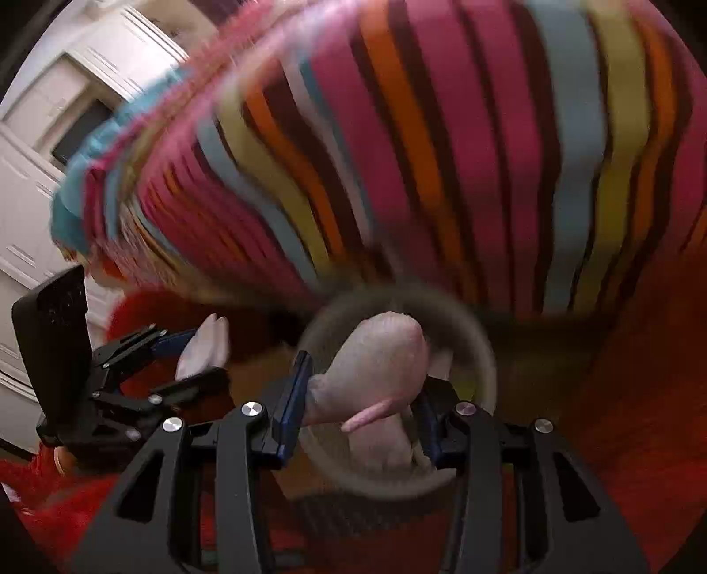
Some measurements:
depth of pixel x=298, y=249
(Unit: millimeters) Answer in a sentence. Pixel x=298, y=249 has a depth from the camera of 295mm.
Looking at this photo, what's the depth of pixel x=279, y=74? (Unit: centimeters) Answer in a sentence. Seen from the camera, pixel x=279, y=74 lies at a depth of 13.6cm.
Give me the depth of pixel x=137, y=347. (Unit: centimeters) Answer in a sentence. Seen from the camera, pixel x=137, y=347 lies at a depth of 15.9cm.
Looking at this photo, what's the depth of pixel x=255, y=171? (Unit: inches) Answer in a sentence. Pixel x=255, y=171 has a depth from the camera of 8.2in.
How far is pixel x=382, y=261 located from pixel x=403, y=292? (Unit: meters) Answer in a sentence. The actual distance between pixel x=382, y=261 and pixel x=403, y=292 is close to 0.054m.
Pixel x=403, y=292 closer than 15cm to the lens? no
